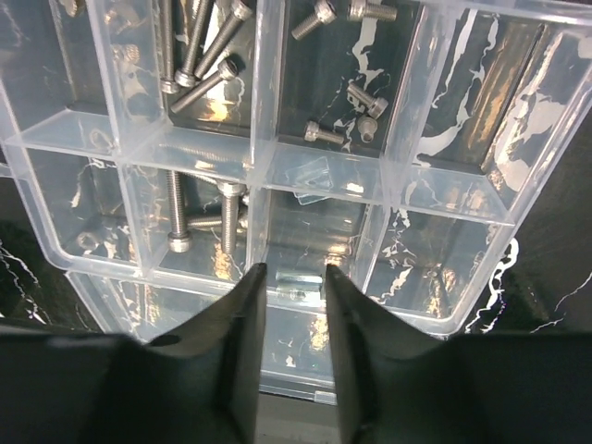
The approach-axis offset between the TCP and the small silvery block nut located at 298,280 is 18 millimeters.
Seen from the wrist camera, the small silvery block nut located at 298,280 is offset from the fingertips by 1 millimeter to the right.
